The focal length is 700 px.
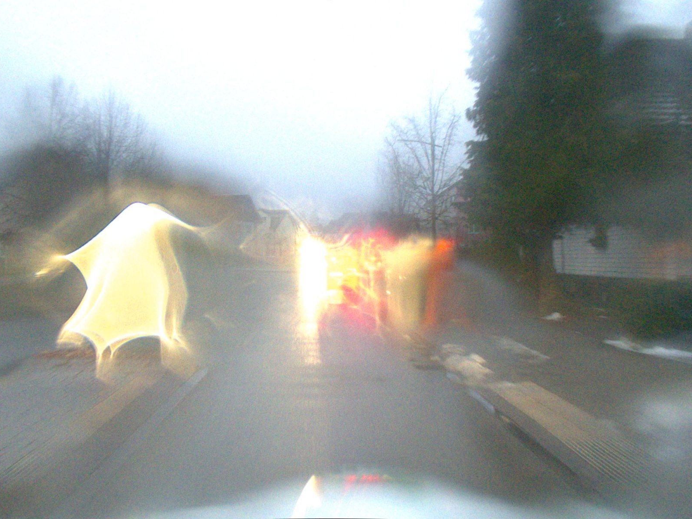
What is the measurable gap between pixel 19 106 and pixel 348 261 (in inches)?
509

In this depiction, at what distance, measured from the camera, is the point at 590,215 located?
1614cm

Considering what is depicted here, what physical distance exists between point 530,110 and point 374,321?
5.85 metres

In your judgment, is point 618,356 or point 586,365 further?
point 618,356

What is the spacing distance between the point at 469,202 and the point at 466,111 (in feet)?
7.64

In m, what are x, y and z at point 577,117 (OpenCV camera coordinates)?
(5.00, -2.92, 15.20)

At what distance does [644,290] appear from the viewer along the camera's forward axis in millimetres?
11238

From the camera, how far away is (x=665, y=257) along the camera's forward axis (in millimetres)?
17334

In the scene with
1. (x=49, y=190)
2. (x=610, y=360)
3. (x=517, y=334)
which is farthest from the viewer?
(x=49, y=190)

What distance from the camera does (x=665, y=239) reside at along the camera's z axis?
17.3 metres

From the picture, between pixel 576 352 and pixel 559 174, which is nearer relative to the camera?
pixel 576 352

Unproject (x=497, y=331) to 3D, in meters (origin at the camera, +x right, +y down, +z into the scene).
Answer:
(2.97, 1.34, 13.79)

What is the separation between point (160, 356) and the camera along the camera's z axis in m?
9.24

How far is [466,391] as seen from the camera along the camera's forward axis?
27.1ft

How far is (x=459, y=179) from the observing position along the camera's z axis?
16840 millimetres

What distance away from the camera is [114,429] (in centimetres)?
611

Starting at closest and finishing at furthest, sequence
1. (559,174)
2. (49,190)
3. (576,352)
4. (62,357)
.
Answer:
(62,357) < (576,352) < (559,174) < (49,190)

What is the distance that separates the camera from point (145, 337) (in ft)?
32.3

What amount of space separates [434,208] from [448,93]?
2808 millimetres

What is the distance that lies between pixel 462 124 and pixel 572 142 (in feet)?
12.7

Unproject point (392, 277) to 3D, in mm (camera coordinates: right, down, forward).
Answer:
(1406, 522, 21282)

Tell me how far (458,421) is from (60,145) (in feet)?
71.8

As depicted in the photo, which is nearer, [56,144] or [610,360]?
[610,360]
